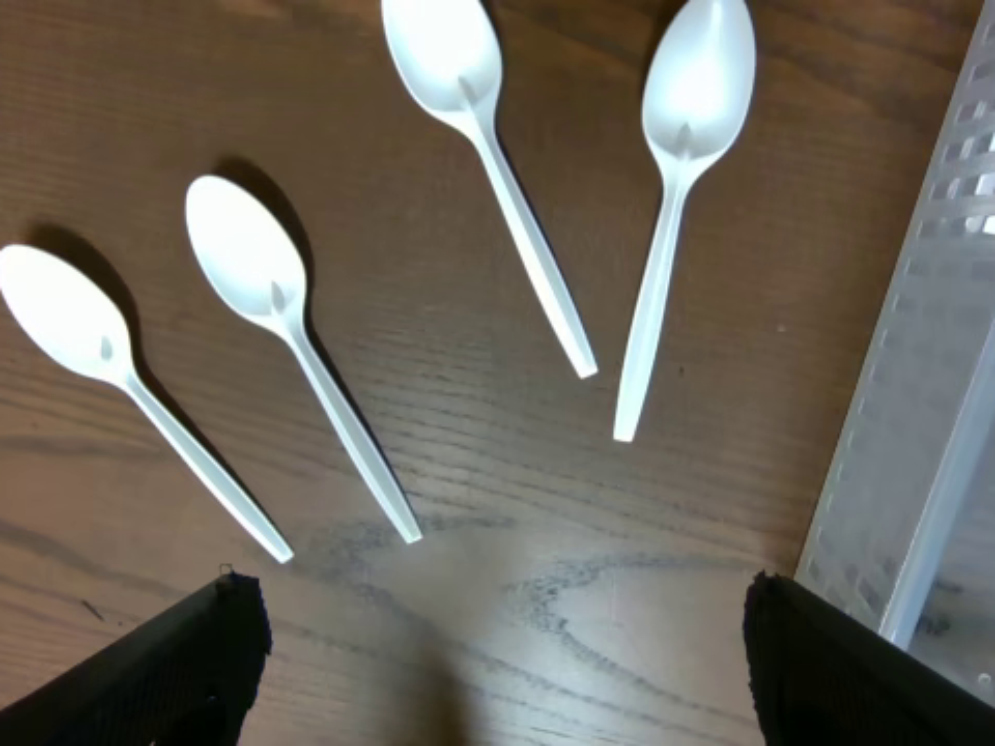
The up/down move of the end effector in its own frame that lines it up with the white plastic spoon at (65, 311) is 24 mm down.
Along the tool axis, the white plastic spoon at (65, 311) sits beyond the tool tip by 182 mm.
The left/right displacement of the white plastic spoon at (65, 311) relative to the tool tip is 174 mm to the left.
